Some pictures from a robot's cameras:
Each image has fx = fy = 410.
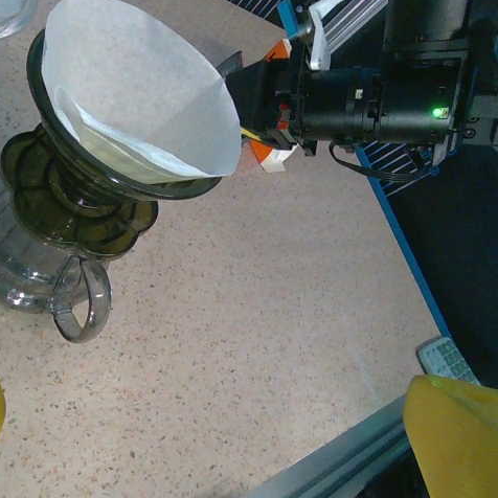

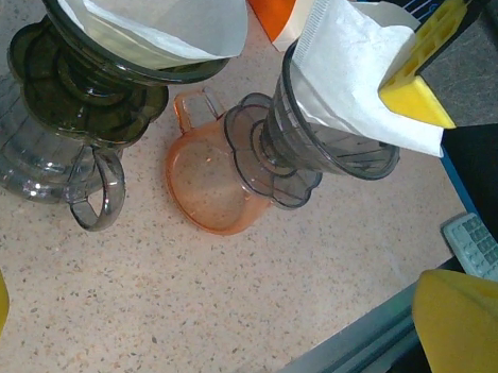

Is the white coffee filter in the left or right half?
right
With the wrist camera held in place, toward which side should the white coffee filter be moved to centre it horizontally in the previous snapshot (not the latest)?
right
